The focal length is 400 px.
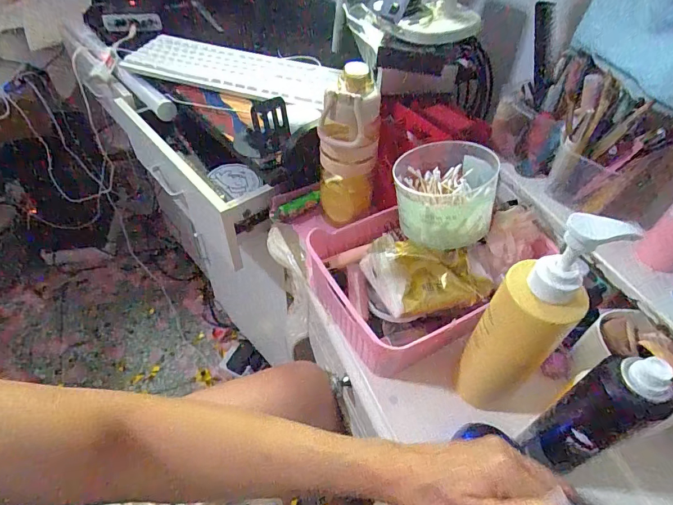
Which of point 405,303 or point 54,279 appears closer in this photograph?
point 405,303

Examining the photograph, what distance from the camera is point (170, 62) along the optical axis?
0.77 meters

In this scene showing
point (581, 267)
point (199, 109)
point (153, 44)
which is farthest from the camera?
point (153, 44)

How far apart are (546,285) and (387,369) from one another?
0.21 metres

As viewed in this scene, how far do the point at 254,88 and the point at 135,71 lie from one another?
0.817ft

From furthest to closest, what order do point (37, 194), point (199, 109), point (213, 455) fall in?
point (37, 194) > point (199, 109) > point (213, 455)

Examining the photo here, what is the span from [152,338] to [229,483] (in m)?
1.12

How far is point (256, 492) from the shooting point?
1.018 ft

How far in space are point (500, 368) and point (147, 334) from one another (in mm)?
1201

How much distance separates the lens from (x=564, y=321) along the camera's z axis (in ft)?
1.02

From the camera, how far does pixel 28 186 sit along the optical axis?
4.117 feet

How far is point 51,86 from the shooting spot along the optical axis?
1034 mm

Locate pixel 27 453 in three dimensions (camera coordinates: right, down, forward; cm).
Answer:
(-18.7, 12.2, 24.4)

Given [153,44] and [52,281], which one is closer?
[153,44]

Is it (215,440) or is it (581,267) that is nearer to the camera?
(215,440)

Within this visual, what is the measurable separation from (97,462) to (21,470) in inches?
1.61

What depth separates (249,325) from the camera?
5.126ft

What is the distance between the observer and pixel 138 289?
143.0 centimetres

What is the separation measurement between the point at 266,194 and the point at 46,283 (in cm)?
118.7

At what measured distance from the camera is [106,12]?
2.854 ft

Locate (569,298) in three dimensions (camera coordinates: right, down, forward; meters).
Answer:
(0.179, 0.035, 0.309)

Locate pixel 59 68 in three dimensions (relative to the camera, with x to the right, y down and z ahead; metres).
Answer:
(-0.714, -0.474, 1.042)

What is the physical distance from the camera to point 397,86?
0.57m
